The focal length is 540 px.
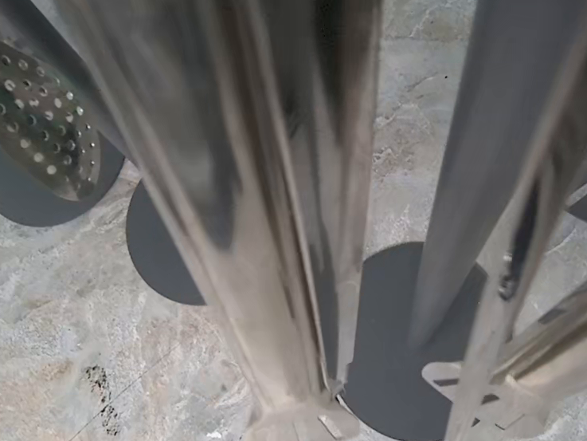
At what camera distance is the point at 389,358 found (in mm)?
405

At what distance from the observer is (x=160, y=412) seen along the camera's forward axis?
1.366ft

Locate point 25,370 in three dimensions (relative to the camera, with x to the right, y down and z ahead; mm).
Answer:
(-216, 116, 444)

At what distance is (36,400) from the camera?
0.434 meters

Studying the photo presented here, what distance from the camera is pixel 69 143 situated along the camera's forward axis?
20.9 centimetres

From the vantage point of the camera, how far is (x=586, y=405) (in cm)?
37.4

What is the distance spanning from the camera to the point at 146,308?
44.6 centimetres

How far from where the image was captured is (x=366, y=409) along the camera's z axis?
39.5 cm

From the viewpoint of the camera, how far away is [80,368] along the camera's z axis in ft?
1.437

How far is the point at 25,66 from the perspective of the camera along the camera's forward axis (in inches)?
7.62
